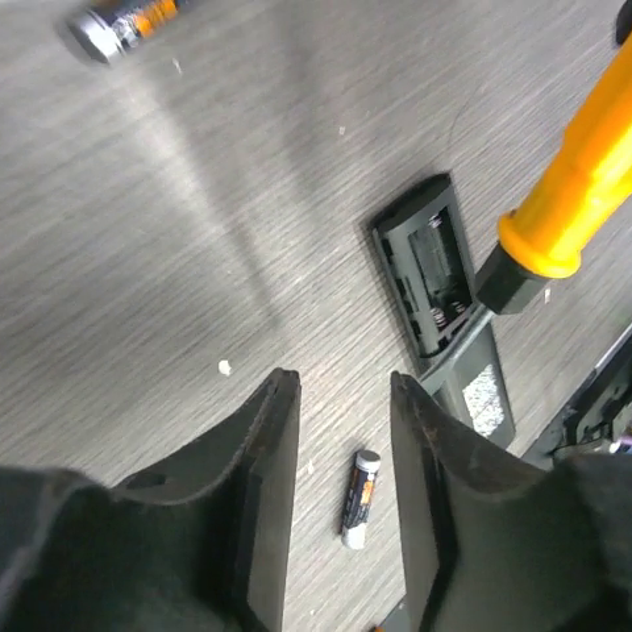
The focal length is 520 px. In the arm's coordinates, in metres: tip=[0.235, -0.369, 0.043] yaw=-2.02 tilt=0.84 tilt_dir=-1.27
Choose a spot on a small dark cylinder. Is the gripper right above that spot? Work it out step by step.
Small dark cylinder: pixel (358, 497)
Going straight down, the gripper lands at: (286, 349)
Gap right in the picture ≈ 0.030 m
Gap up in the picture ≈ -0.073 m
Picture right, in the arm's axes = (cos(yaw), sin(yaw)) = (cos(-2.02), sin(-2.02)) = (-0.434, -0.901)
Picture up, in the arm's axes = (-sin(yaw), cos(yaw)) = (0.901, -0.434)
Move = gap right × picture right + gap up × picture up = 0.030 × (-0.434, -0.901) + (-0.073) × (0.901, -0.434) = (-0.079, 0.005) m
New position = tip + move = (0.235, -0.369) + (-0.079, 0.005) = (0.156, -0.364) m
Distance to move = √((-0.079)² + 0.005²) = 0.079 m
Lined up (within 0.02 m)? 0.079 ≥ 0.02, so no
